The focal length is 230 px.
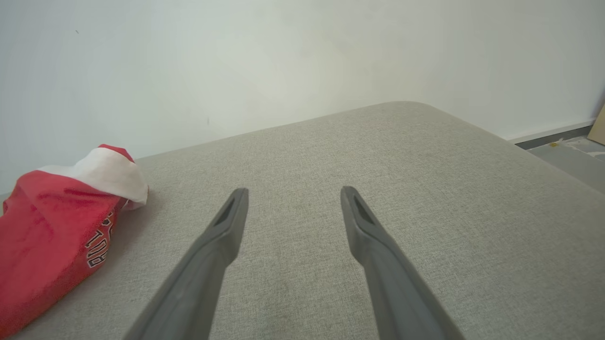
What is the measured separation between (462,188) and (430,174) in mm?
34

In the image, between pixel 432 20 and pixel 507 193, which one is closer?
pixel 507 193

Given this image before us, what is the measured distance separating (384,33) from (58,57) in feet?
2.395

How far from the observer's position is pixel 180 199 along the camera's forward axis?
0.911 feet

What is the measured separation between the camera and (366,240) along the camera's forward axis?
8.1 centimetres

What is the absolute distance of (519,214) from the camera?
0.196 metres

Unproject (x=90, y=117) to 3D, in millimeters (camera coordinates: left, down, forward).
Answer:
(518, -173, 539)

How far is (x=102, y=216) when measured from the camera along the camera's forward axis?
0.660 ft

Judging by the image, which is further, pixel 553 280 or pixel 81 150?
pixel 81 150

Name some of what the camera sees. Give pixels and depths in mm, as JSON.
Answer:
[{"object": "lettering", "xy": [99, 245], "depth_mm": 206}]

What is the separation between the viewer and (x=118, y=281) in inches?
7.84

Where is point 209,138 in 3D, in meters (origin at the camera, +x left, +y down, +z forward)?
(0.252, -0.133, 0.609)

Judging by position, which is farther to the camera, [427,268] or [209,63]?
[209,63]

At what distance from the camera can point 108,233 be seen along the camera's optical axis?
0.215m

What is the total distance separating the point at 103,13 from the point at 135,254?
537 millimetres

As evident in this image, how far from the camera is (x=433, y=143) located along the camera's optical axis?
30.5 cm

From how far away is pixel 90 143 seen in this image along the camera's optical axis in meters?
0.568

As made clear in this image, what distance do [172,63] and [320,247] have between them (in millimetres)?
549
